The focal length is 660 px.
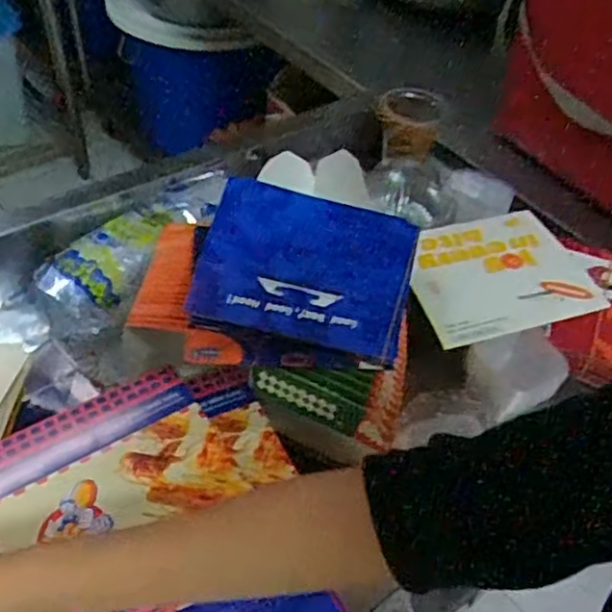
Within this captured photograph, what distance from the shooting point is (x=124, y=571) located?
0.346m

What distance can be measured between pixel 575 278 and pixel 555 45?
0.319m

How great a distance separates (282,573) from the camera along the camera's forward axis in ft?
1.186

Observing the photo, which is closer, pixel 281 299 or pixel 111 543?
pixel 111 543

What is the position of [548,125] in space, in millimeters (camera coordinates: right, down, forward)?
(350, -260, 951)

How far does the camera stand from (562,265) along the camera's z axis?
28.41 inches

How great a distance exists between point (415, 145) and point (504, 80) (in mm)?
142

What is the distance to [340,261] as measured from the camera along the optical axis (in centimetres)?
59.0

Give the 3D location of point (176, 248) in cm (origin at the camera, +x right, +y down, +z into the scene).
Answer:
(-12.1, -5.3, 62.3)

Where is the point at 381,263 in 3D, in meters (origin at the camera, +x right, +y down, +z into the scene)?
(0.068, -0.039, 0.597)

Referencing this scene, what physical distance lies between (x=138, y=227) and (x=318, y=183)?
0.212 m

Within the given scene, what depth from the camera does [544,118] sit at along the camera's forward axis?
0.950 meters

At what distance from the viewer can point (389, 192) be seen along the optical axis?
0.813 m

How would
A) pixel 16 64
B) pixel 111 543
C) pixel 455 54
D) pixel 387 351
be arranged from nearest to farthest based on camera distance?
pixel 111 543
pixel 387 351
pixel 455 54
pixel 16 64

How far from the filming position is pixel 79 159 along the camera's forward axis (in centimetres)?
212.3

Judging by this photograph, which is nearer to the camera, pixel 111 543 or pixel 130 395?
pixel 111 543

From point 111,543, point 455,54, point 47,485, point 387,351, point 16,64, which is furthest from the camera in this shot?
point 16,64

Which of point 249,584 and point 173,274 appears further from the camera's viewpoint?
point 173,274

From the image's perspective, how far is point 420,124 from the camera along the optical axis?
864 millimetres

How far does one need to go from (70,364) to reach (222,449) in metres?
0.217

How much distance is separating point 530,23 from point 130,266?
21.62 inches

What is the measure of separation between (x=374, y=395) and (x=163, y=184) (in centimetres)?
35.6

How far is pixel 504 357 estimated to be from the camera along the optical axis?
2.195 ft
